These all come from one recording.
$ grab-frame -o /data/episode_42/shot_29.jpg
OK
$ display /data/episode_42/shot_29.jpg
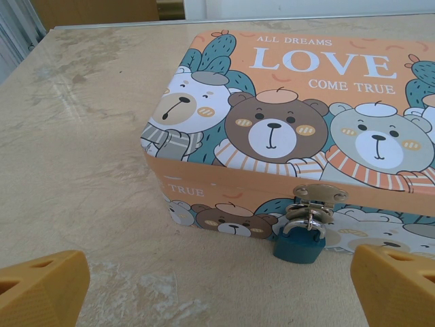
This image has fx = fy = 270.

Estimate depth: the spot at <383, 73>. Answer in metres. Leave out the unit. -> 0.155
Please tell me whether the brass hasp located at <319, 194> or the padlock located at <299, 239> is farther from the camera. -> padlock
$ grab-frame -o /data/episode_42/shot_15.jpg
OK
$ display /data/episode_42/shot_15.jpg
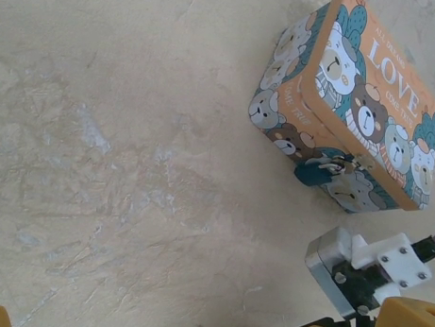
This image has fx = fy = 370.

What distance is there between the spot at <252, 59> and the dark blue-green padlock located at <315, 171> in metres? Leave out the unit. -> 0.117
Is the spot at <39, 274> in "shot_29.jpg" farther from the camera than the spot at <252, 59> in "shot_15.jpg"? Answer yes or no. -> No.
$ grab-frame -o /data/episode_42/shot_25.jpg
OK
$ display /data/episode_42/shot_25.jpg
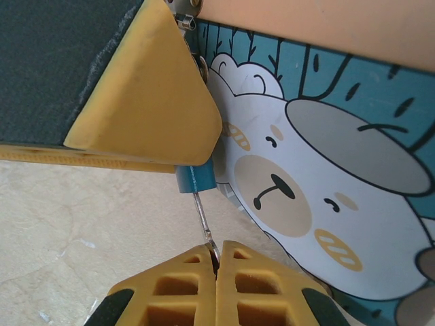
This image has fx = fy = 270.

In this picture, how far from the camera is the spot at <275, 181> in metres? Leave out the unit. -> 0.083
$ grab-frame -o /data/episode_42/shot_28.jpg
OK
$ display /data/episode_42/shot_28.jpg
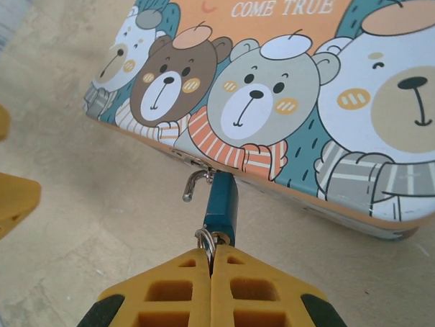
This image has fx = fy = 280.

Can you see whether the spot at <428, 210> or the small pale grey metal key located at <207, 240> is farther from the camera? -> small pale grey metal key located at <207, 240>
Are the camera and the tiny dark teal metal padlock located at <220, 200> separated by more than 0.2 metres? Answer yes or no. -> No.
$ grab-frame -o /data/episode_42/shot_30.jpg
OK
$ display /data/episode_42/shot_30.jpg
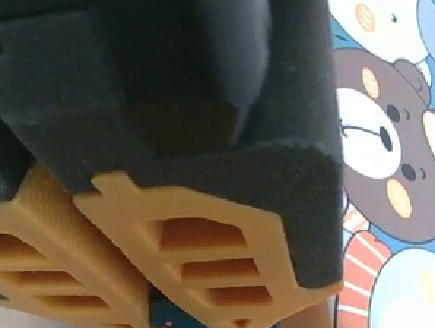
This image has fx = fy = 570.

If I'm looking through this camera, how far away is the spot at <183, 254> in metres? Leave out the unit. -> 0.064
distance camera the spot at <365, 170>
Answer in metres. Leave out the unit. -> 0.139
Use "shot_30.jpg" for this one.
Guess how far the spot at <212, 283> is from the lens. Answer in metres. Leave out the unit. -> 0.071
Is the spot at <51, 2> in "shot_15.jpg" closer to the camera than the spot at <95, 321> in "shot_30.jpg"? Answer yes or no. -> No.
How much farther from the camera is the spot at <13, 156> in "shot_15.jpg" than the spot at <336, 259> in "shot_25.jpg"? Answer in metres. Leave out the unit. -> 0.131
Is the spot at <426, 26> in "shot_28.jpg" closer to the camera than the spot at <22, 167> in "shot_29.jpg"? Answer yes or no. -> Yes.
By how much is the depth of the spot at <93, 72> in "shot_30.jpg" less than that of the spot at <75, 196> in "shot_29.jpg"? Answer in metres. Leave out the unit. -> 0.160
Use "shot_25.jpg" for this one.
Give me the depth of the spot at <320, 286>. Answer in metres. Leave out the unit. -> 0.065
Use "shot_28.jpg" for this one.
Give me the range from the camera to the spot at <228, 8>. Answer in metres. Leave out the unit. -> 0.129
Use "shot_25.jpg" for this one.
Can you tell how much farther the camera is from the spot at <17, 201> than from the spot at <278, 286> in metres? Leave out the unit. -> 0.150
